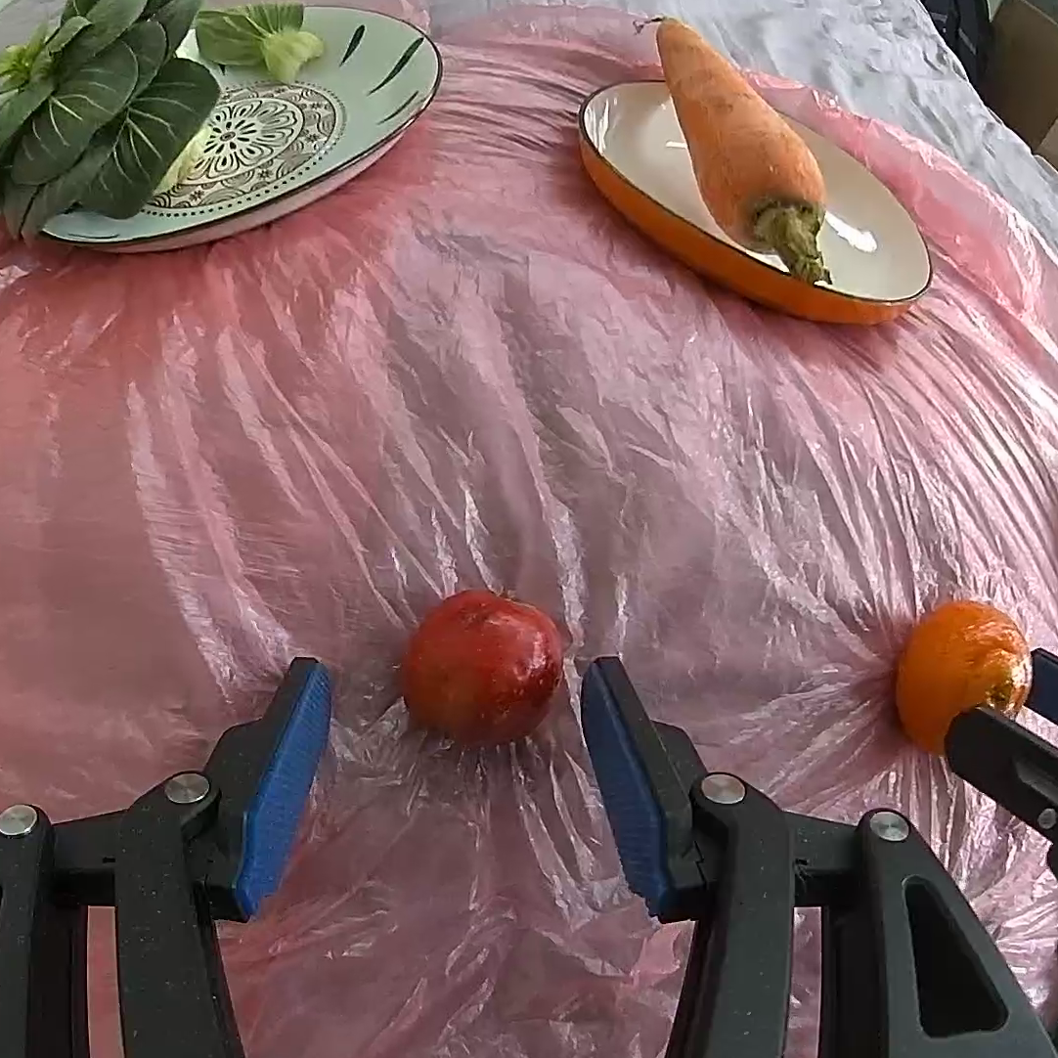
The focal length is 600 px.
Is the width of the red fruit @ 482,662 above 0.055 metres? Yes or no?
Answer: no
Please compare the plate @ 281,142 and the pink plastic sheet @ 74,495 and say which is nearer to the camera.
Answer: the pink plastic sheet
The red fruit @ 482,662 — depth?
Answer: 0.115 metres
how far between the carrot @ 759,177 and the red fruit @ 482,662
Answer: 0.187 metres
